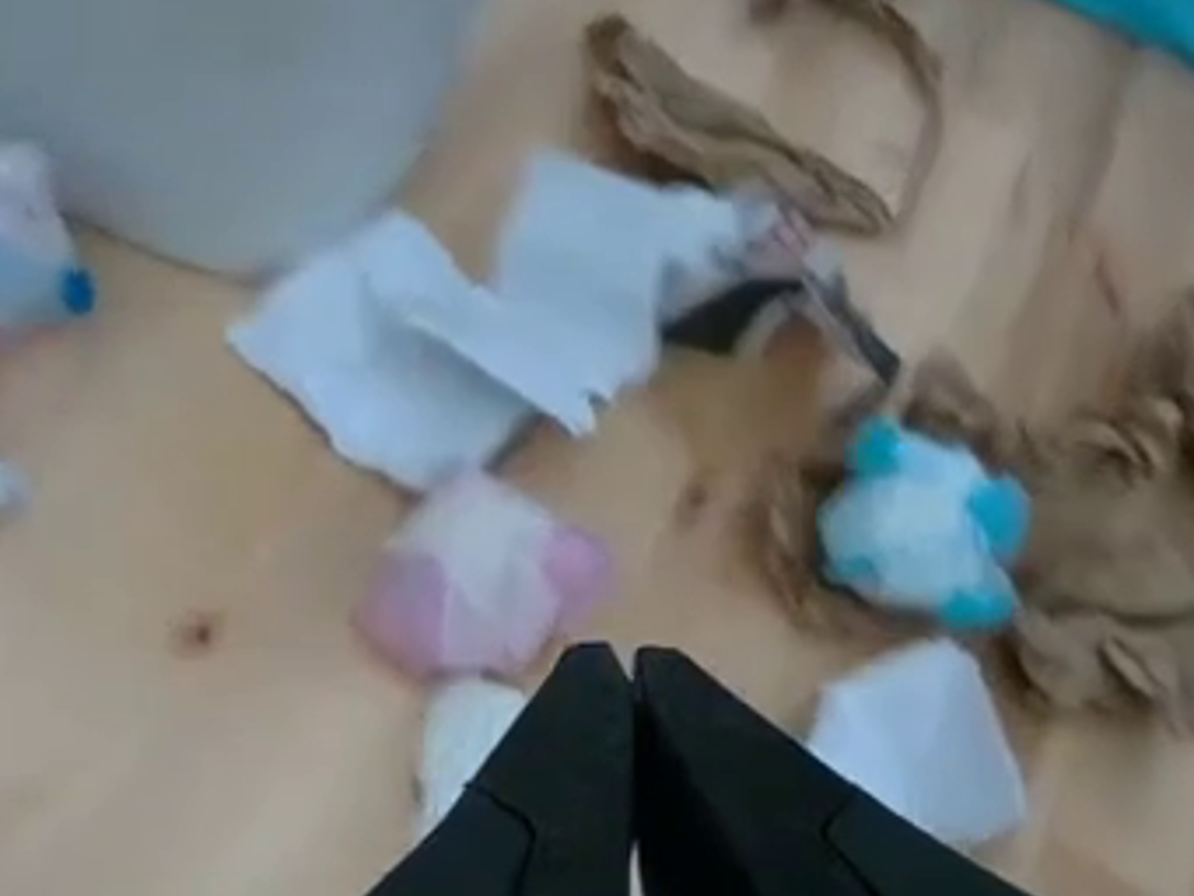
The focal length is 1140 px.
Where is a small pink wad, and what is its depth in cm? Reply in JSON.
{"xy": [495, 579], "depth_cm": 27.3}
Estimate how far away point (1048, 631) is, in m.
0.32
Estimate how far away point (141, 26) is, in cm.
25.7
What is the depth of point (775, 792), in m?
0.07
